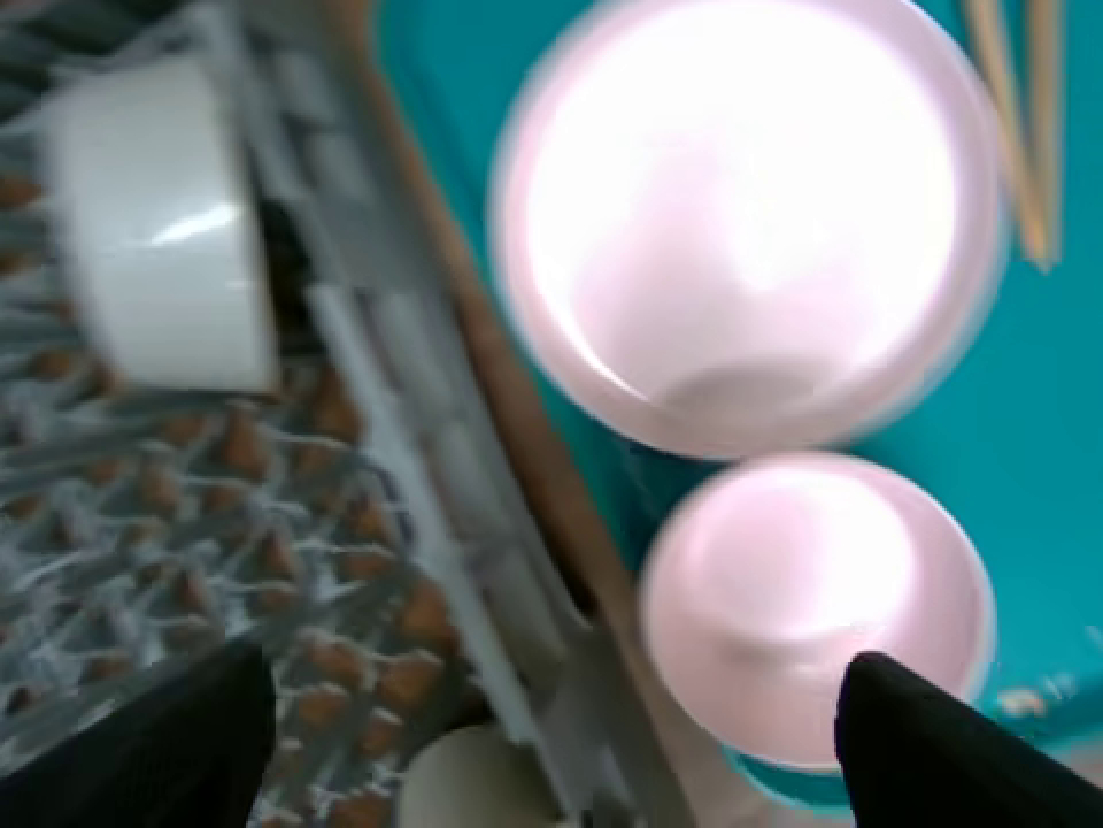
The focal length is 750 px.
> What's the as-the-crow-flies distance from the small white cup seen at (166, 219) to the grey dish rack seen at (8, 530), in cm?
Just about 25.4 cm.
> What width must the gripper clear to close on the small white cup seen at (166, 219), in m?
I'd say 0.056 m.
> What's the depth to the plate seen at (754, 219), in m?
That's 0.297 m.
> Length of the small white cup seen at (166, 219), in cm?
That's around 9.8 cm.
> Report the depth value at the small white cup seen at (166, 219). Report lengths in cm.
About 20.9 cm.
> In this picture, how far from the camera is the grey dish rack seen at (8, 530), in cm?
36.8 cm from the camera.
